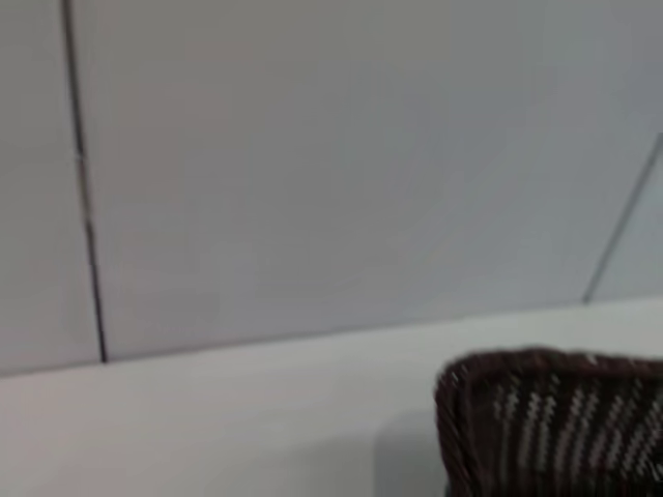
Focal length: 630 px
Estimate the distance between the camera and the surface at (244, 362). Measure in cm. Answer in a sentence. From where the picture was taken, the surface at (244, 362) is about 56.7cm away.
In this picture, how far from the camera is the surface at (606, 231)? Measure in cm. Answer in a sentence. The distance from the camera to the surface at (606, 231) is 62.5cm.
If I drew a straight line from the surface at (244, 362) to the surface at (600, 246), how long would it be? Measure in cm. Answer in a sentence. The surface at (600, 246) lies at a distance from the surface at (244, 362) of about 36.9cm.
